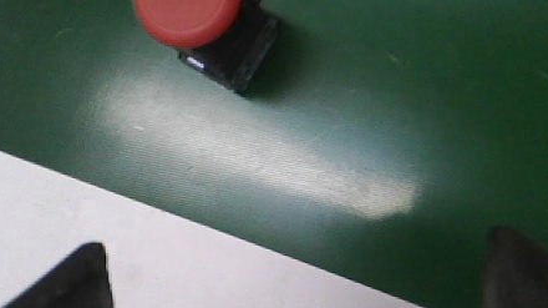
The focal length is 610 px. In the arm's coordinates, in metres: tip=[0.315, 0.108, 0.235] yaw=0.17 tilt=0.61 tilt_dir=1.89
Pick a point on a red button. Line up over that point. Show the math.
Red button: at (197, 6)
Where the gripper would land: (342, 275)
Offset right in the image: about -0.035 m
Offset up in the image: about 0.078 m
Image right, in the arm's axes = (cos(yaw), sin(yaw)) = (cos(0.17), sin(0.17)) = (0.986, 0.169)
Image up, in the arm's axes = (-sin(yaw), cos(yaw)) = (-0.169, 0.986)
Move = offset right * image right + offset up * image up = -0.035 * (0.986, 0.169) + 0.078 * (-0.169, 0.986) = (-0.048, 0.071) m
New position = tip + move = (0.315, 0.108) + (-0.048, 0.071) = (0.267, 0.179) m
Distance to move = sqrt((-0.048)^2 + 0.071^2) = 0.086 m
Already lined up (within 0.02 m)? 0.086 >= 0.02, so no
